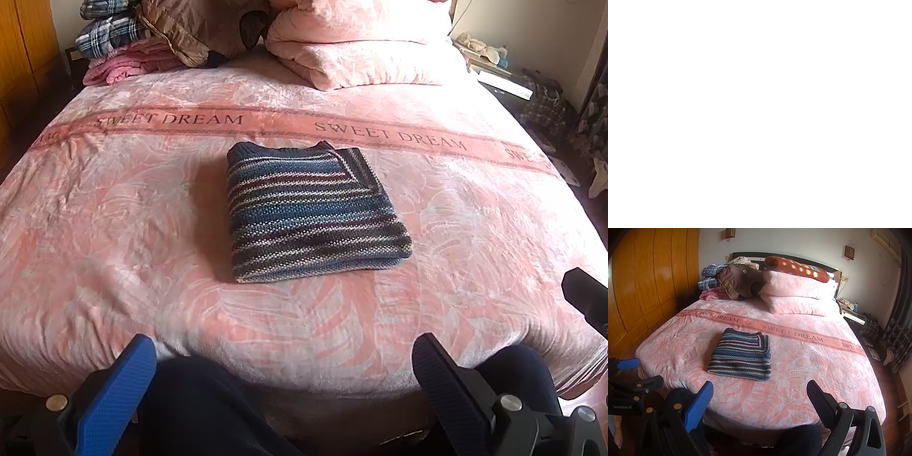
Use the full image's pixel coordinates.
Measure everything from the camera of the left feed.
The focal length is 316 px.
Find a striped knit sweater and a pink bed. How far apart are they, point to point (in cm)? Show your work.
Striped knit sweater: at (313, 212), depth ≈ 46.7 cm
Pink bed: at (77, 233), depth ≈ 49.2 cm
Gap across the image ≈ 42.5 cm
Depth gap = 49.2 - 46.7 = 2.5 cm
Straight-line distance = sqrt(gap across the image^2 + depth gap^2) = sqrt(42.5^2 + 2.5^2) = 42.6 cm
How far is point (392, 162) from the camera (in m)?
0.657
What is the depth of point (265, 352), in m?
0.386
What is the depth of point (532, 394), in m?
0.303
